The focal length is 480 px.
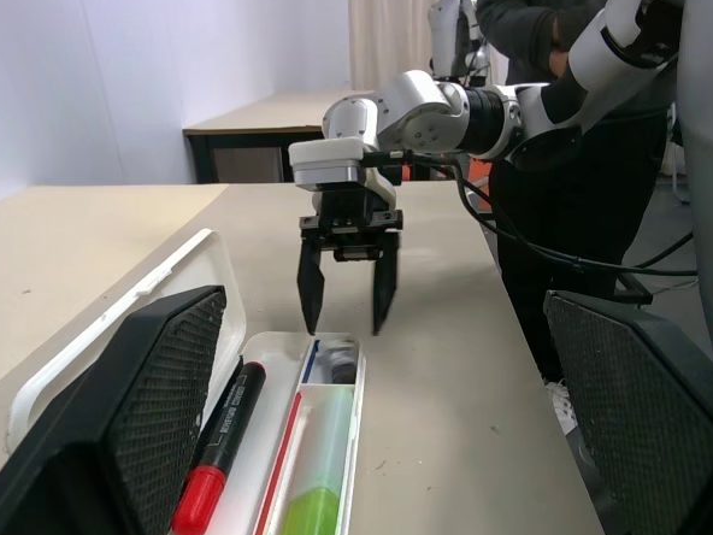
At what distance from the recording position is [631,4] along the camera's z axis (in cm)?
34.1

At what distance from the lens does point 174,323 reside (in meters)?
0.076

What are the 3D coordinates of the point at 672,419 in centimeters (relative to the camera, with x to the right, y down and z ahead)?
(4.3, 2.1, 6.4)

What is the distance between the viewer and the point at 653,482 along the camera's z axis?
0.067 meters

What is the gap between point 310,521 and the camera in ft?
0.710

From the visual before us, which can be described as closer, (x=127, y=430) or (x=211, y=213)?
(x=127, y=430)

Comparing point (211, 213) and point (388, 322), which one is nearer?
point (388, 322)

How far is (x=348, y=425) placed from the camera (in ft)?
0.902

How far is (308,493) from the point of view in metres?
0.229

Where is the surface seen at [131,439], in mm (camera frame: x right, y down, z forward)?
(-29, 23, 61)

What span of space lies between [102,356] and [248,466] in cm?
21.7

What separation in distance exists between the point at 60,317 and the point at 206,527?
0.980 feet

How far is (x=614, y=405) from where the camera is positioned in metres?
0.076

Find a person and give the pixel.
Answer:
(565, 207)

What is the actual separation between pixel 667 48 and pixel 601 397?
37.3 cm

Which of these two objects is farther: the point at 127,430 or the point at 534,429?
the point at 534,429

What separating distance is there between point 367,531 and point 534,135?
1.170 ft

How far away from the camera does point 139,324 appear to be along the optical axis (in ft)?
0.243
